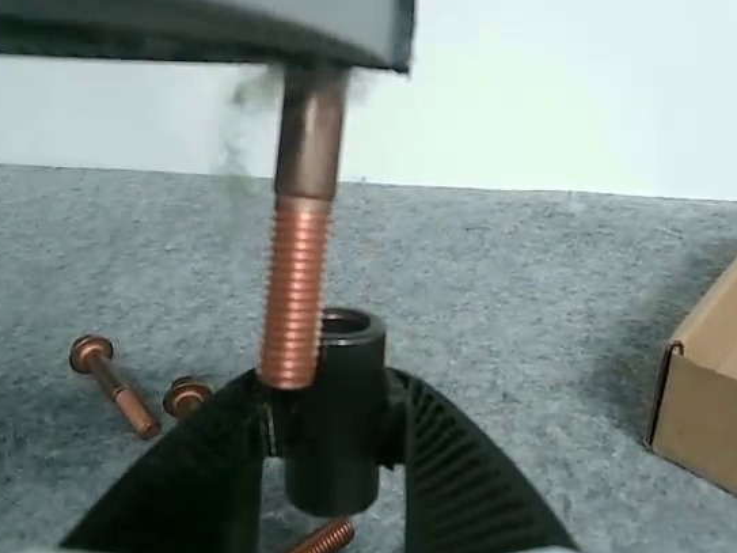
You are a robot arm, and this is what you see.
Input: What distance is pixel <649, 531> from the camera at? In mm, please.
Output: About 204 millimeters.
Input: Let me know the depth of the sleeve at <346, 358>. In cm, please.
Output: 10.9 centimeters or so.
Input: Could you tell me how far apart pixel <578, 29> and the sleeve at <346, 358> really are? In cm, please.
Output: That's roughly 33.6 centimeters.
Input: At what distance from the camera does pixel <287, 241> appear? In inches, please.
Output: It's 3.7 inches away.
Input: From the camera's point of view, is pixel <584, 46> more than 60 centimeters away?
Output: No
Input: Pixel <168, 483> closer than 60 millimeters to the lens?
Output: No
